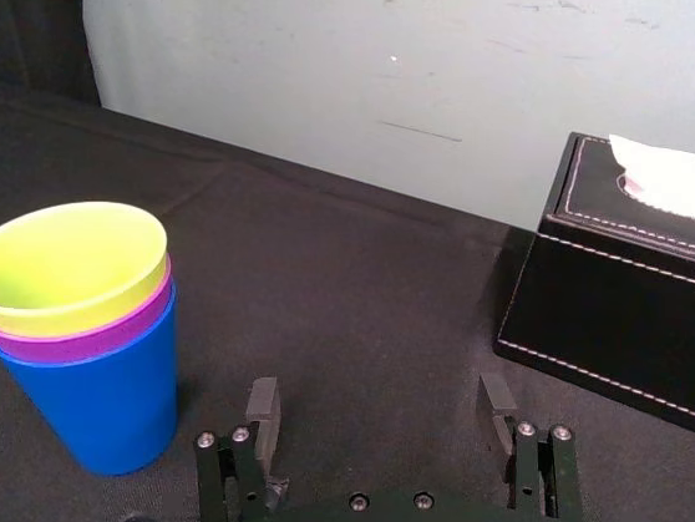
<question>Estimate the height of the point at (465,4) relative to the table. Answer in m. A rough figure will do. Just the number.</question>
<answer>0.12</answer>
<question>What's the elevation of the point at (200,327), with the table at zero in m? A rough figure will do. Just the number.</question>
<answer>0.00</answer>
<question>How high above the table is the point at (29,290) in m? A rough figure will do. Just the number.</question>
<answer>0.08</answer>
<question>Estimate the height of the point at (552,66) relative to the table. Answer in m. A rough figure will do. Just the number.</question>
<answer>0.07</answer>
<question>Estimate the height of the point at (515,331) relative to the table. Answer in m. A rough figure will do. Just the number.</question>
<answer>0.02</answer>
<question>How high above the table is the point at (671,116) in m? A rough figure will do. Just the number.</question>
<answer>0.04</answer>
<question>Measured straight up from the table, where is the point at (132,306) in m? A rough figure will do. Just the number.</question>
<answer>0.10</answer>
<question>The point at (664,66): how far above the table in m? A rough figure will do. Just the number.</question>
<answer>0.09</answer>
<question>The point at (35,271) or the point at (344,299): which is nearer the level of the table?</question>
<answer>point at (344,299)</answer>
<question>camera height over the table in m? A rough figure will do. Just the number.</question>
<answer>0.21</answer>
